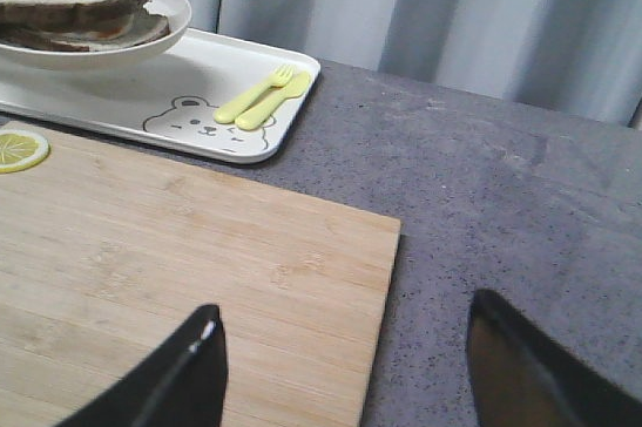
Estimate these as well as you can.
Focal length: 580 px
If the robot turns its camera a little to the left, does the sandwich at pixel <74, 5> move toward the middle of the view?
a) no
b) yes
b)
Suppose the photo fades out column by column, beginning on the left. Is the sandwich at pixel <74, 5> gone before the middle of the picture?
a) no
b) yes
b)
